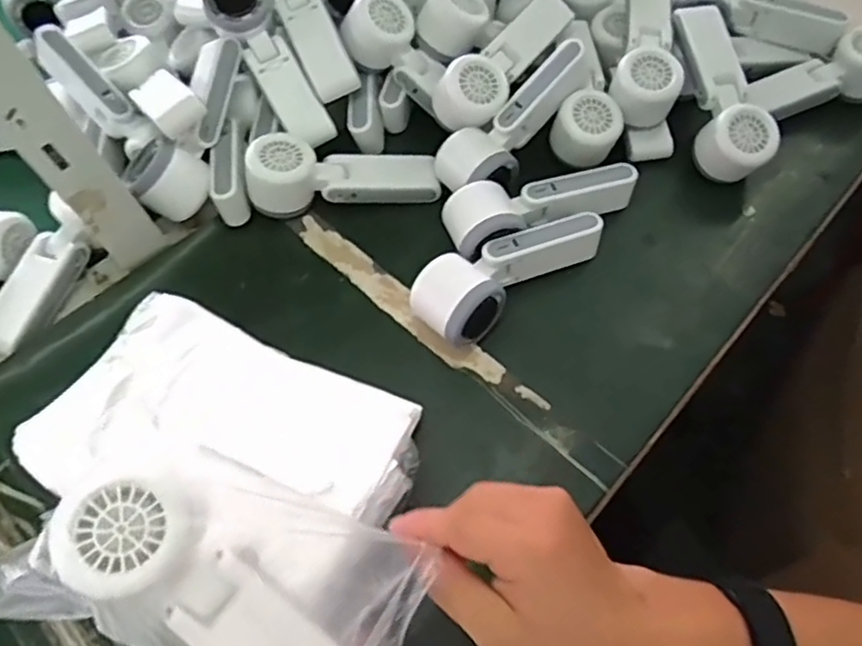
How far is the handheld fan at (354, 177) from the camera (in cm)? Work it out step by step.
Edges: (244, 175), (436, 175)
Physical size ≈ 17.0 cm
Size in pixels = 436 - 244 = 192 px
Focal length ≈ 660 px
Depth = focal length · physical size / size in pixels = 660 · 17.0 / 192 = 58.4 cm
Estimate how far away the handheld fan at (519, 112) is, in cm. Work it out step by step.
Edges: (441, 184), (591, 58)
Physical size ≈ 17.3 cm
Size in pixels = √((591 - 441)² + (184 - 58)²) = 196 px
Depth = focal length · physical size / size in pixels = 660 · 17.3 / 196 = 58.3 cm
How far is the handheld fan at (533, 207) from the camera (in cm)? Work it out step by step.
Edges: (445, 230), (634, 166)
Physical size ≈ 17.1 cm
Size in pixels = √((634 - 445)² + (230 - 166)²) = 200 px
Depth = focal length · physical size / size in pixels = 660 · 17.1 / 200 = 56.4 cm
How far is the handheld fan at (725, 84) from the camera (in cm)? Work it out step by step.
Edges: (712, 5), (738, 182)
Physical size ≈ 16.2 cm
Size in pixels = √((738 - 712)² + (182 - 5)²) = 179 px
Depth = focal length · physical size / size in pixels = 660 · 16.2 / 179 = 59.7 cm
